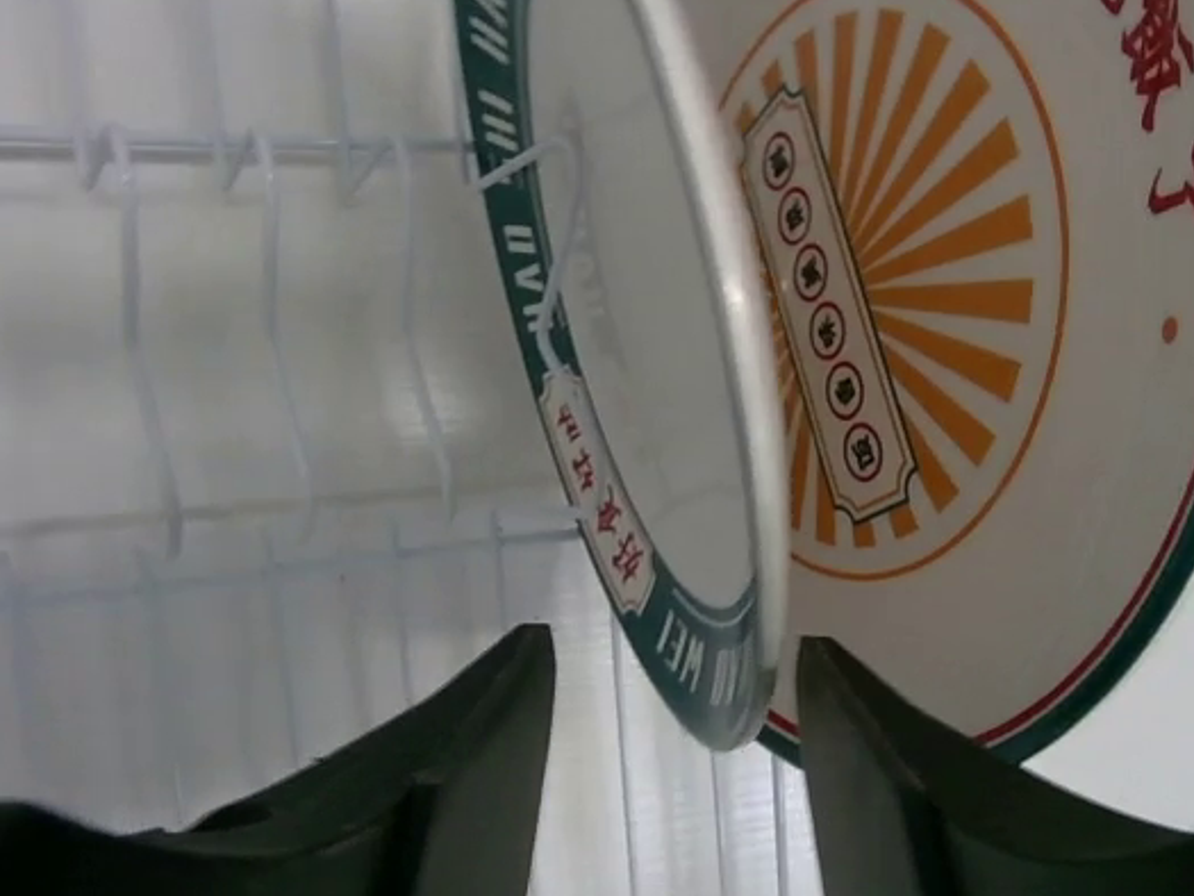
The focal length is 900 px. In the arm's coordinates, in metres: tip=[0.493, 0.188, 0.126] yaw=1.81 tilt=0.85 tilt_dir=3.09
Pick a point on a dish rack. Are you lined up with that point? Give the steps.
Dish rack: at (251, 485)
Going straight down, the gripper lands at: (531, 573)
Gap right in the picture: about -0.079 m
Gap up in the picture: about 0.029 m
Picture right, in the arm's axes = (cos(yaw), sin(yaw)) = (cos(1.81), sin(1.81)) = (-0.237, 0.972)
Picture up, in the arm's axes = (-sin(yaw), cos(yaw)) = (-0.972, -0.237)
Move = gap right * picture right + gap up * picture up = -0.079 * (-0.237, 0.972) + 0.029 * (-0.972, -0.237) = (-0.009, -0.084) m
New position = tip + move = (0.493, 0.188) + (-0.009, -0.084) = (0.484, 0.104) m
Distance to move = sqrt((-0.009)^2 + (-0.084)^2) = 0.084 m
Lined up (within 0.02 m)? 0.084 >= 0.02, so no
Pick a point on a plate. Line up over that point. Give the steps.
Plate: at (1095, 171)
Going straight down, the gripper lands at: (531, 573)
Gap right in the picture: about 0.044 m
Gap up in the picture: about 0.070 m
Picture right, in the arm's axes = (cos(yaw), sin(yaw)) = (cos(1.81), sin(1.81)) = (-0.237, 0.972)
Picture up, in the arm's axes = (-sin(yaw), cos(yaw)) = (-0.972, -0.237)
Move = gap right * picture right + gap up * picture up = 0.044 * (-0.237, 0.972) + 0.070 * (-0.972, -0.237) = (-0.078, 0.026) m
New position = tip + move = (0.493, 0.188) + (-0.078, 0.026) = (0.415, 0.214) m
Distance to move = sqrt((-0.078)^2 + 0.026^2) = 0.082 m
Lined up before moving (within 0.02 m)? 0.082 >= 0.02, so no
